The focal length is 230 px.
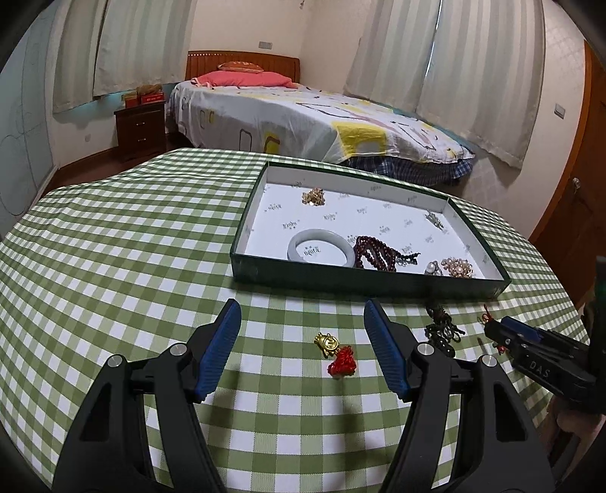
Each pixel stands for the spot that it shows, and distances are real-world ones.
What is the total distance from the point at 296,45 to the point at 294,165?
2.879 m

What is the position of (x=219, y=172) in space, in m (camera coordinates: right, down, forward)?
(-0.156, -0.134, 0.399)

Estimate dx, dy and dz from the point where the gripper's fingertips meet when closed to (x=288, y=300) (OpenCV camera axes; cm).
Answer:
(-1.3, 1.2, 6.3)

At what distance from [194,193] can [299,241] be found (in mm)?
172

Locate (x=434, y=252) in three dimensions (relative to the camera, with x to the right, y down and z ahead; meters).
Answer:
(0.178, 0.010, 0.281)

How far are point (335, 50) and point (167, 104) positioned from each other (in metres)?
1.787

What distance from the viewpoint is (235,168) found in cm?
42.3

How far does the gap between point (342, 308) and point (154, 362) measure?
0.160 metres

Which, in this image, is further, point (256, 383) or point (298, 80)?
point (298, 80)

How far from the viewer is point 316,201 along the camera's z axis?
1.056ft

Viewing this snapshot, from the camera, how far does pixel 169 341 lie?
0.468ft

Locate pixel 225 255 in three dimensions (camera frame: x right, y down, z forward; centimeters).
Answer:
(-7.7, 1.1, 22.1)

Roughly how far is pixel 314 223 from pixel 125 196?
0.289m

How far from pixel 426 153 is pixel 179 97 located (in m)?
1.818

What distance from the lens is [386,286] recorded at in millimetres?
198

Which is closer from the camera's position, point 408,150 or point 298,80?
point 408,150

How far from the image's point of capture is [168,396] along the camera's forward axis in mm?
49

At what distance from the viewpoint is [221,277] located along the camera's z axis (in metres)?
0.200

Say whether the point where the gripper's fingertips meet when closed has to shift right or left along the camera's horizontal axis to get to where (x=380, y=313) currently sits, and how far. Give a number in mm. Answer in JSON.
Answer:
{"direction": "right", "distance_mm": 36}

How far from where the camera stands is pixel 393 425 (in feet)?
0.386

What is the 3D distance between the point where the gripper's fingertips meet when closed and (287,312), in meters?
0.058

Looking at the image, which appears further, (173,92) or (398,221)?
(173,92)

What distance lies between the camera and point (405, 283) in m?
0.196

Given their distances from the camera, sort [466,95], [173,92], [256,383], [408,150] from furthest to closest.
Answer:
1. [173,92]
2. [466,95]
3. [408,150]
4. [256,383]

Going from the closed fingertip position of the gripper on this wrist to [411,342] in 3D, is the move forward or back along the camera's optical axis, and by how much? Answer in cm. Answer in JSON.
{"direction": "back", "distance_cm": 5.1}

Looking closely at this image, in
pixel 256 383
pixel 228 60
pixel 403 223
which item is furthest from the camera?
pixel 228 60

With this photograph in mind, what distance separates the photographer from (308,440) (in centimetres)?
10.8
